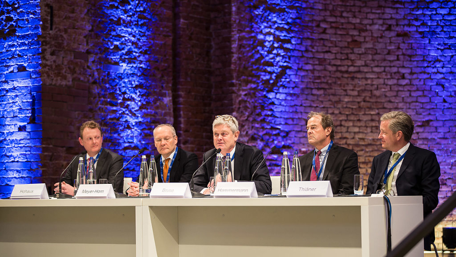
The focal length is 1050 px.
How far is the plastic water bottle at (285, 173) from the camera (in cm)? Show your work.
Edge pixels: (286, 151), (284, 195)
Real span ≈ 23.4 cm
Span in the image = √((286 - 284)² + (195 - 151)²) = 44 px
Depth = focal length · real span / span in the image = 1050 · 23.4 / 44 = 558.4 cm
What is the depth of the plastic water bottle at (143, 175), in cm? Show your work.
Edge pixels: (145, 155), (142, 196)
Real span ≈ 23.3 cm
Span in the image = √((145 - 142)² + (196 - 155)²) = 41 px
Depth = focal length · real span / span in the image = 1050 · 23.3 / 41 = 596.7 cm
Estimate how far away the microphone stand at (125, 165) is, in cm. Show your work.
Edge pixels: (145, 147), (114, 184)
Real span ≈ 27.2 cm
Span in the image = √((145 - 114)² + (184 - 147)²) = 48 px
Depth = focal length · real span / span in the image = 1050 · 27.2 / 48 = 595.0 cm
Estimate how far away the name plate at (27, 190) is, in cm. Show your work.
Edge pixels: (11, 193), (47, 192)
Real span ≈ 20.9 cm
Span in the image = √((47 - 11)² + (193 - 192)²) = 36 px
Depth = focal length · real span / span in the image = 1050 · 20.9 / 36 = 609.6 cm
